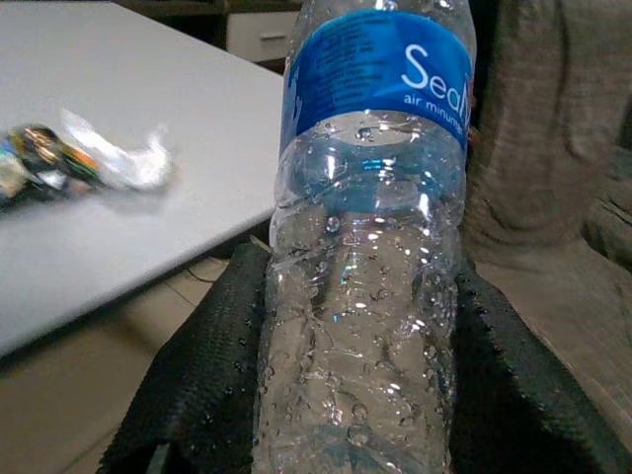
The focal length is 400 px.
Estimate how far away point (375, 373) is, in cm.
6.4
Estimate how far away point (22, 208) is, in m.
0.274
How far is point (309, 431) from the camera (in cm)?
6.3
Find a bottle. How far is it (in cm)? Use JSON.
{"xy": [356, 374], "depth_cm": 6.4}
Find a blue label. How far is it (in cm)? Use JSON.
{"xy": [376, 59], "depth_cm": 8.5}
